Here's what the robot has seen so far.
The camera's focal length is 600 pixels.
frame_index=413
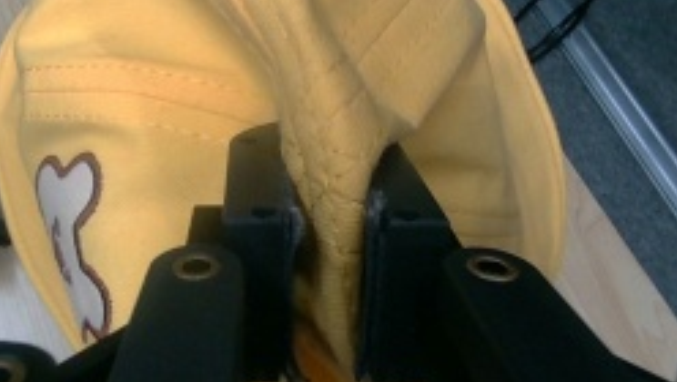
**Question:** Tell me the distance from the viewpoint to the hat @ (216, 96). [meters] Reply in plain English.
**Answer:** The depth is 0.11 metres.

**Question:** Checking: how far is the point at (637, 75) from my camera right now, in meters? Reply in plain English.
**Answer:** 1.35 metres, roughly.

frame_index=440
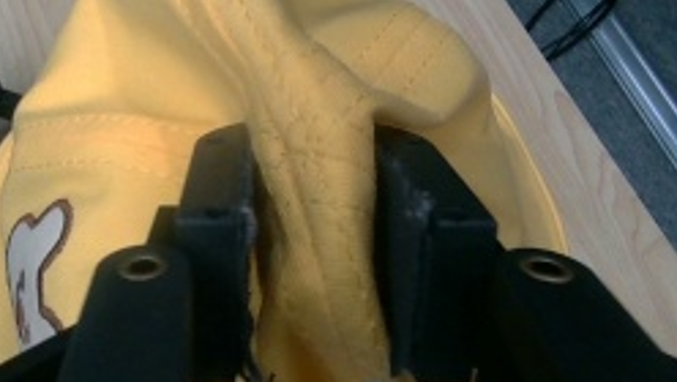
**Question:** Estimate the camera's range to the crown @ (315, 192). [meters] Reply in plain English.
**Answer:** I'd say 0.09 metres.

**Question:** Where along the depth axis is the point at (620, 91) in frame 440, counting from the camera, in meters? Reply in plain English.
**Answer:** Looks like 1.26 metres.

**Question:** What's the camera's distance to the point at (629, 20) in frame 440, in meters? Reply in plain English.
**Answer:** 1.31 metres from the camera.

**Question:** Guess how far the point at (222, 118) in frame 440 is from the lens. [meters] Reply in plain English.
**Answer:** About 0.11 metres.

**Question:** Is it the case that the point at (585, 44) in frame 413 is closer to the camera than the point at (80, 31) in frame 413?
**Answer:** No.

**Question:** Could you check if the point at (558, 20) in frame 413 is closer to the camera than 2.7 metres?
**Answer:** Yes.

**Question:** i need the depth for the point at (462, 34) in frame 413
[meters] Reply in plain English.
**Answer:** I'd estimate 0.14 metres.

